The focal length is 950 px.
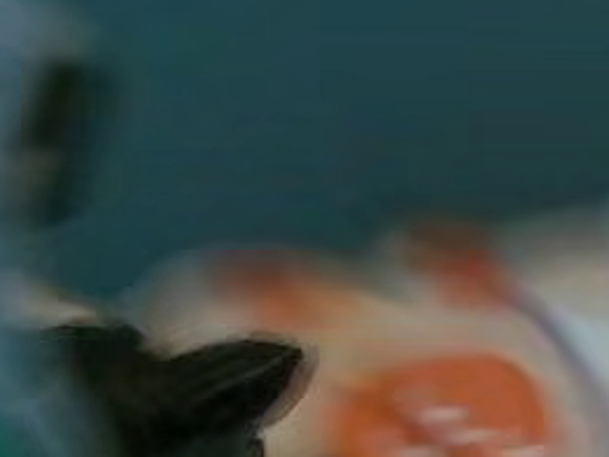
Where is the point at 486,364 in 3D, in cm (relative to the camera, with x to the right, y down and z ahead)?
(8.8, 6.6, 44.9)

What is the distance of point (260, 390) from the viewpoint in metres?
0.330

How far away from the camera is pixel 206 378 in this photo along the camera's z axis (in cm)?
30.5

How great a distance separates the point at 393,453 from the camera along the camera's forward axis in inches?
15.44

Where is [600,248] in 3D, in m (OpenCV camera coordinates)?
(0.172, 0.010, 0.535)

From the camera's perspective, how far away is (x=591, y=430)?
15.97 inches

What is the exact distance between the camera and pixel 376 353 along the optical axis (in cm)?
45.7

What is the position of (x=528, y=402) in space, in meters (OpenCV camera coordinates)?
(0.103, 0.080, 0.424)

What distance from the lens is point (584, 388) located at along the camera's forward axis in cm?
43.4

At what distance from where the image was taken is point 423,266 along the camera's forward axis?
52.3cm

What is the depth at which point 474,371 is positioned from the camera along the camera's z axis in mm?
444

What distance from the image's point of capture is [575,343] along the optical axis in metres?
0.465
